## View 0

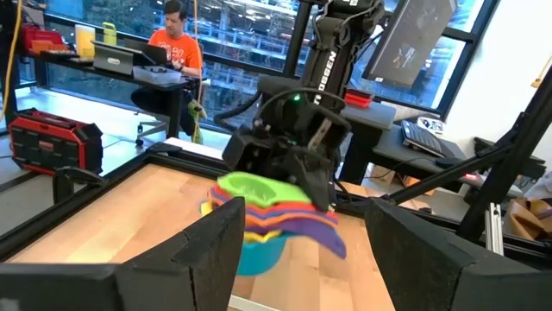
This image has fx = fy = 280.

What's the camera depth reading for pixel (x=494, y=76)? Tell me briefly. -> The camera sees pixel (x=494, y=76) at a depth of 2.75 m.
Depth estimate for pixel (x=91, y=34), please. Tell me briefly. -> The range from the camera to pixel (x=91, y=34) is 1.82 m.
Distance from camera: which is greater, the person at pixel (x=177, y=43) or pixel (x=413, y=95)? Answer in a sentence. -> Of the two, the person at pixel (x=177, y=43) and pixel (x=413, y=95), the farther is pixel (x=413, y=95).
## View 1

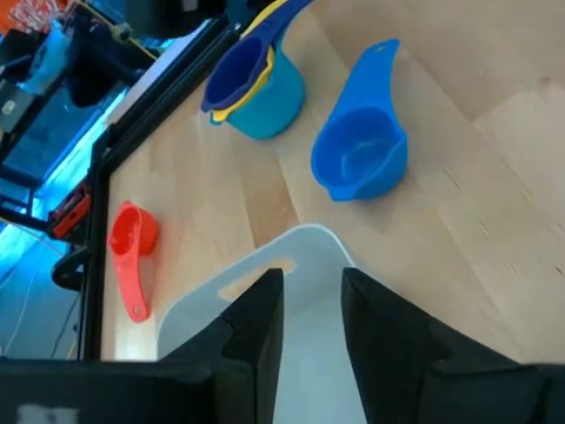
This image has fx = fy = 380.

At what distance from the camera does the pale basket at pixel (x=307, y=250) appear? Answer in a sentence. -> In this image, the depth of the pale basket at pixel (x=307, y=250) is roughly 0.21 m.
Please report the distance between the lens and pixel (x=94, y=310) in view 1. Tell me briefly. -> Pixel (x=94, y=310) in view 1 sits 0.45 m from the camera.
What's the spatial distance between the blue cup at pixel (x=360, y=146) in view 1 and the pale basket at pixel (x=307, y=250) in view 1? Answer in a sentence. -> distance from the blue cup at pixel (x=360, y=146) in view 1 to the pale basket at pixel (x=307, y=250) in view 1 is roughly 0.11 m
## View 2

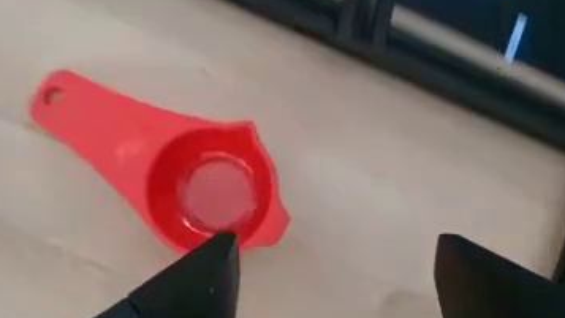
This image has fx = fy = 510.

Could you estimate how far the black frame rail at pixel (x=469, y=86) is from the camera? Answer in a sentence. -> The camera is separated from the black frame rail at pixel (x=469, y=86) by 0.25 m.
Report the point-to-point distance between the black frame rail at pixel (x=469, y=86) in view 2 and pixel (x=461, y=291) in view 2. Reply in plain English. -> Straight-line distance, the black frame rail at pixel (x=469, y=86) in view 2 to pixel (x=461, y=291) in view 2: 0.18 m.
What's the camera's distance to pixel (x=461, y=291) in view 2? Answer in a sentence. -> From where the picture was taken, pixel (x=461, y=291) in view 2 is about 0.09 m away.
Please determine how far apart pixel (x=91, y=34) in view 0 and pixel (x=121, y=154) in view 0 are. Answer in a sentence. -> The distance of pixel (x=91, y=34) in view 0 from pixel (x=121, y=154) in view 0 is about 0.93 m.
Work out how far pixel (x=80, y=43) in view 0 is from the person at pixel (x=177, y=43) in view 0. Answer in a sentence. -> The estimated distance from the person at pixel (x=177, y=43) in view 0 to pixel (x=80, y=43) in view 0 is 0.64 m.
